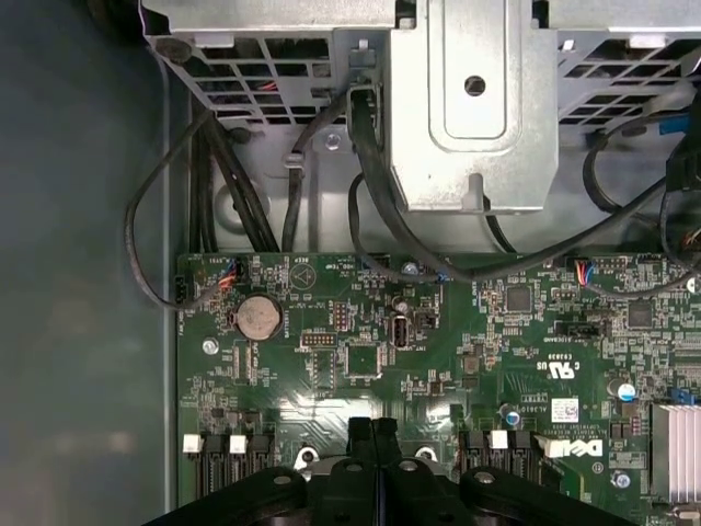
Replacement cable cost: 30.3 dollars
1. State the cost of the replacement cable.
30.3 dollars
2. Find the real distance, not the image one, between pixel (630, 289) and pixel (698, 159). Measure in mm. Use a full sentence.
The real-world distance between pixel (630, 289) and pixel (698, 159) is approximately 76 millimetres.
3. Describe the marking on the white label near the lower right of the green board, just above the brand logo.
It has a square black-and-white matrix code printed on it.
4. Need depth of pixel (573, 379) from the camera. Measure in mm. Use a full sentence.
The z-distance from the camera to pixel (573, 379) is 205 millimetres.
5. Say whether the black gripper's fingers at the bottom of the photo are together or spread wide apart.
The gripper's fingers are close together.
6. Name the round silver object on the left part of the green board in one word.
Battery
